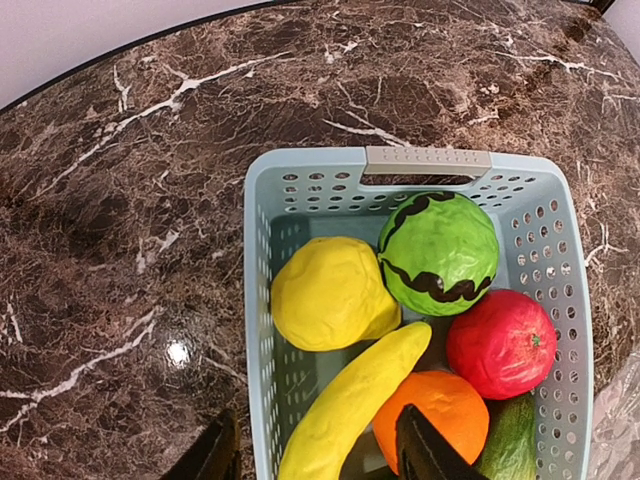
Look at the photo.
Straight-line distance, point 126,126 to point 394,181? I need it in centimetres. Best guess: 23.9 cm.
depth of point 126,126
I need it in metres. Looks like 0.271 m.
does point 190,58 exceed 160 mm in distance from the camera Yes.
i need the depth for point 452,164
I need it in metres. It's 0.183 m away.
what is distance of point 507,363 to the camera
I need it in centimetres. Roughly 17.4 cm from the viewpoint.
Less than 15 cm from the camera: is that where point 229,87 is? No.
